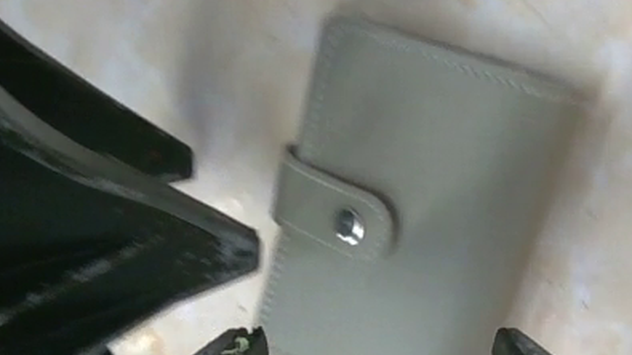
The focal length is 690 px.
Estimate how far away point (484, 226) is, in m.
0.184
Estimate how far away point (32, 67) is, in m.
0.192
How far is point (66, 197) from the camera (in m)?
0.154
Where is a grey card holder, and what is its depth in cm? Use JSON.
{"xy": [421, 160], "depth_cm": 18.3}
